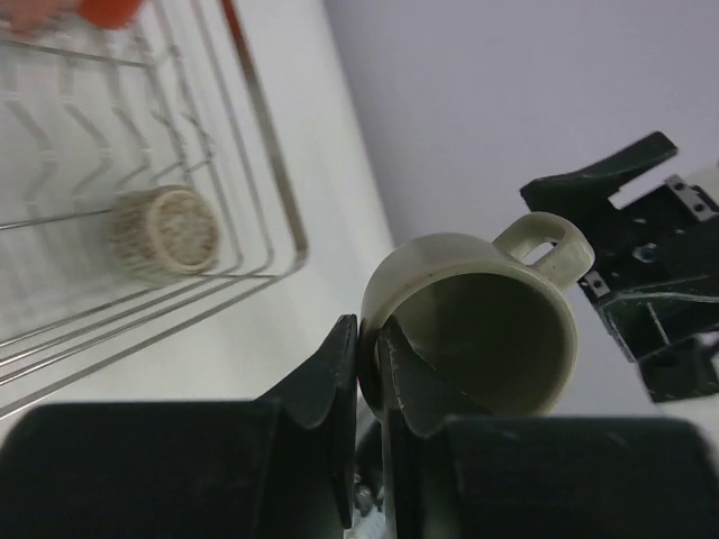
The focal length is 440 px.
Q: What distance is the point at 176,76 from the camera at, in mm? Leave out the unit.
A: 412
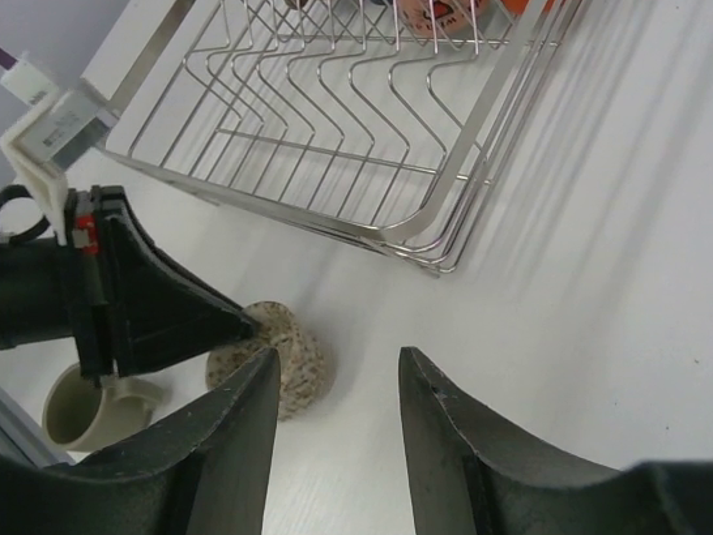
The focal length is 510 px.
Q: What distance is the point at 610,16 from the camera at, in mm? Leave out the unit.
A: 361
